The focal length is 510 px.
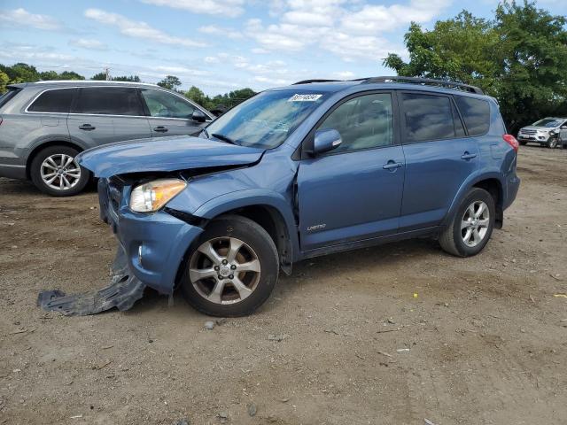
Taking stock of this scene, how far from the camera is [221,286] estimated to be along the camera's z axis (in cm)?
366

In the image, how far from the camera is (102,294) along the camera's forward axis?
12.9ft

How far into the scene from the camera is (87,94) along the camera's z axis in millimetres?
8117

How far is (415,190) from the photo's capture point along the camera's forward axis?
4.60 m

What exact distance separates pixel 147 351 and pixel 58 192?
18.1ft

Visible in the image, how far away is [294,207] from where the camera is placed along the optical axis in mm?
3896

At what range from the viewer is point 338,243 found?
424cm

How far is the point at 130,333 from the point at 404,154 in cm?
270

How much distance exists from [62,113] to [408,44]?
27.9 m

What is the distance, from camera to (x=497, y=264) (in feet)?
17.1

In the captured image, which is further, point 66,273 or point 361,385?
point 66,273

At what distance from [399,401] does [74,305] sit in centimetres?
246

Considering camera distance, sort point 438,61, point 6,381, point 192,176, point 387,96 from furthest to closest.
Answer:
point 438,61 → point 387,96 → point 192,176 → point 6,381

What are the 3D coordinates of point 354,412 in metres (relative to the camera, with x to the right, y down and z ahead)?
(0.38, 1.06, 2.71)

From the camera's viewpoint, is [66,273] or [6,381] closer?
[6,381]

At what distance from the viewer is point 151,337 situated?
345 cm

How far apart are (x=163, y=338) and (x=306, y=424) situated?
50.1 inches

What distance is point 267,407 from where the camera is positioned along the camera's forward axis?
8.98 ft

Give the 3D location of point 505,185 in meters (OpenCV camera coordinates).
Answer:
(2.34, -0.29, 5.38)

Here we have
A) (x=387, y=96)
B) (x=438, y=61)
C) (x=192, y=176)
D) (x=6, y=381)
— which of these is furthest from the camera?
(x=438, y=61)

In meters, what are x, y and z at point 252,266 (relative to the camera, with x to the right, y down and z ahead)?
(-0.22, 0.39, 3.68)

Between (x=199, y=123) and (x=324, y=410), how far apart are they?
6708 millimetres
